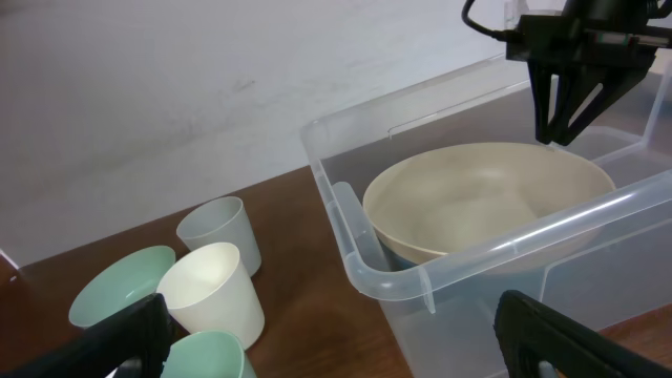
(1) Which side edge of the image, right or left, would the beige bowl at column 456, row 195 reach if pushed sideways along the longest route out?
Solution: left
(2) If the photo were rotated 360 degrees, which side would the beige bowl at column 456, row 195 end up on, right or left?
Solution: right
